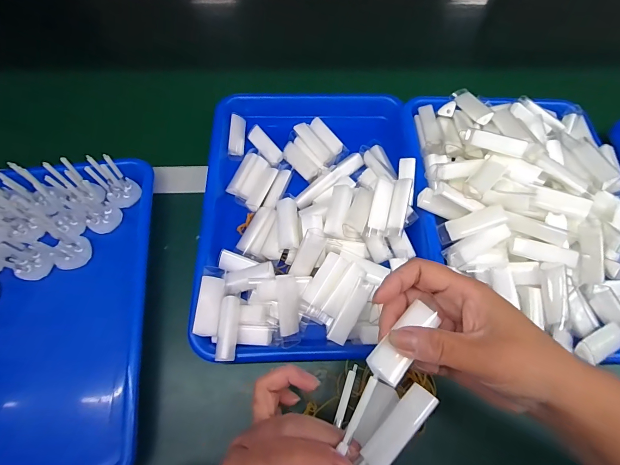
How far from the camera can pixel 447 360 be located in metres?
0.189

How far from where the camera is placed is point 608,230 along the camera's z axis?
324mm

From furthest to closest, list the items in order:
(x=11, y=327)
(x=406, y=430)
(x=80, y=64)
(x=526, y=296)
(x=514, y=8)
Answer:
(x=514, y=8) > (x=80, y=64) > (x=11, y=327) > (x=526, y=296) > (x=406, y=430)

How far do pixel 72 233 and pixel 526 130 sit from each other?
0.522m

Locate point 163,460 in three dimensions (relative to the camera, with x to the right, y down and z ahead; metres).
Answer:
(-0.130, 0.203, 0.293)

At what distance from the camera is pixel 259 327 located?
311 mm

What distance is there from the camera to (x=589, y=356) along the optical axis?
11.43 inches

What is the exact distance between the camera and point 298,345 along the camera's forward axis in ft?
1.023

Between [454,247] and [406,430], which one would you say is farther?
[454,247]

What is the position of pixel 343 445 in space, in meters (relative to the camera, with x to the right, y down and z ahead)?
(0.019, 0.124, 0.191)

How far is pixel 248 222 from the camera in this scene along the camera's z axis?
0.378 meters

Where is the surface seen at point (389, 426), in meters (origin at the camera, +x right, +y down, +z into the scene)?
(0.049, 0.119, 0.203)

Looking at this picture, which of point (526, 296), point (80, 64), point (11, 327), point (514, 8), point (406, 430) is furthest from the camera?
point (514, 8)

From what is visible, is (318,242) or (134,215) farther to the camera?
(134,215)

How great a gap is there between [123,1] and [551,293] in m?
1.066

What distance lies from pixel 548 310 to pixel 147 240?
0.396m

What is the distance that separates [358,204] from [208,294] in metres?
0.178

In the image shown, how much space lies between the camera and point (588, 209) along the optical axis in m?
0.331

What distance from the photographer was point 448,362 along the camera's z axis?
18.9cm

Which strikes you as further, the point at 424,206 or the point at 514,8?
the point at 514,8

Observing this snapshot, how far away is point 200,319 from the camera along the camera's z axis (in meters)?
0.306

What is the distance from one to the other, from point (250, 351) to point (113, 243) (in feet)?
0.654

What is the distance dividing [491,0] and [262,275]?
1.268m
